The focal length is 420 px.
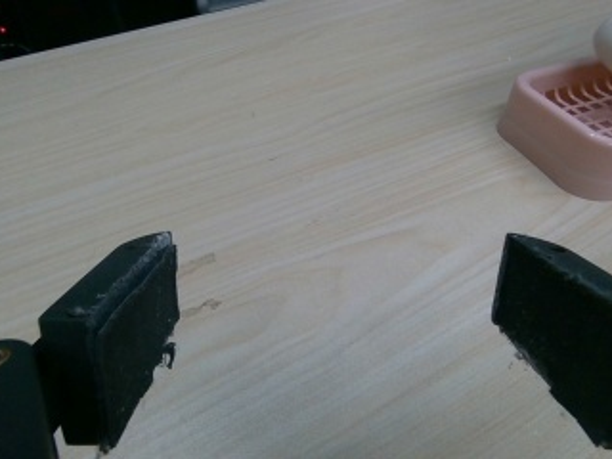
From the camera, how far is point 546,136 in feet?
0.763

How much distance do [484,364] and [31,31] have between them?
3.966 feet

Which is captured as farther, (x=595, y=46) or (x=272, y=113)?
(x=272, y=113)

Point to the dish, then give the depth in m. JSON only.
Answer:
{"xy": [603, 144], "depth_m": 0.207}

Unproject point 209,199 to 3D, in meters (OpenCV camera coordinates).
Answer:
(-0.055, -0.017, 0.237)

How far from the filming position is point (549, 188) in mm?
232

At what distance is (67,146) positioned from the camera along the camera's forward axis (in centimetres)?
27.6

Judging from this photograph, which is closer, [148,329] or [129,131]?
[148,329]

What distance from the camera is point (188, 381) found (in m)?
0.167

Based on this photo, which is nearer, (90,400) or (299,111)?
(90,400)

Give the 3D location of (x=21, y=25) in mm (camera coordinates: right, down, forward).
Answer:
(-675, -484, 969)

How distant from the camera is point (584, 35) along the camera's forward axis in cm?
35.3

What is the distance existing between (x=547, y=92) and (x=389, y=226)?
13.9 centimetres

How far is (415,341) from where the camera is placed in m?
0.175

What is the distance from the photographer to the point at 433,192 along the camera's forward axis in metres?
0.233

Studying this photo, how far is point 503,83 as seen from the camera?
0.307 meters

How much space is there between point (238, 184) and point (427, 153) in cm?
11.7

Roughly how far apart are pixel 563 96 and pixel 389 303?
0.185 meters
